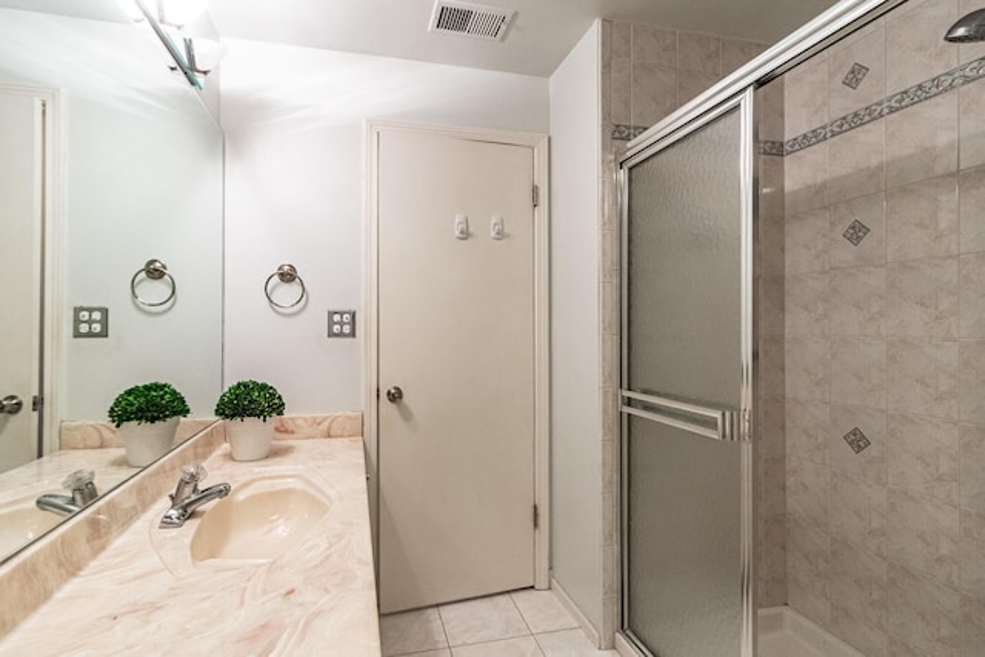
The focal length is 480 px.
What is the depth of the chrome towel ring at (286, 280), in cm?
197.9
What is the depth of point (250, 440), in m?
1.648
